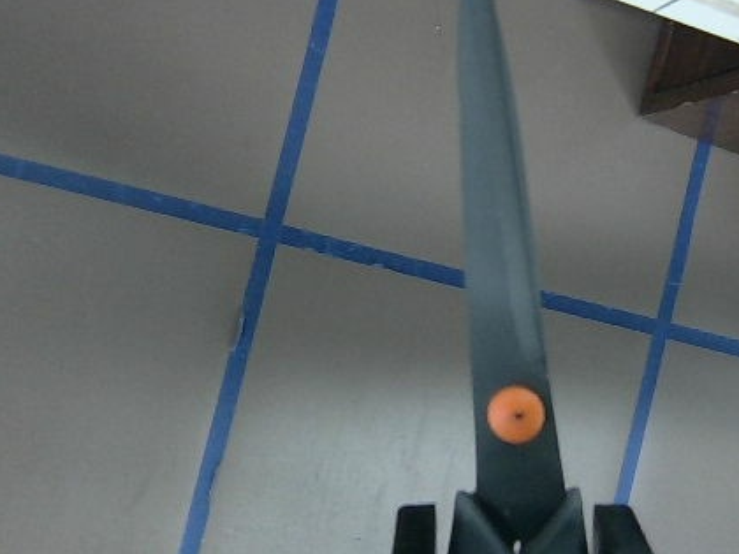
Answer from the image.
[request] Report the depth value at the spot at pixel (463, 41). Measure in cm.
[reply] 18.2 cm
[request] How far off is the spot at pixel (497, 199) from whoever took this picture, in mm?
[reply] 159 mm
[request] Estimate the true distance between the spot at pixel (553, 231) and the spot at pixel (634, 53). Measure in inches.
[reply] 4.6 in
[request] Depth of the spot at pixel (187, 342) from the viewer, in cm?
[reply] 42.9 cm
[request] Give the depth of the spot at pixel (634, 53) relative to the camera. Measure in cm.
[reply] 46.4 cm
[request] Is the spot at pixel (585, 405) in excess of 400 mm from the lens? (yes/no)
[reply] yes
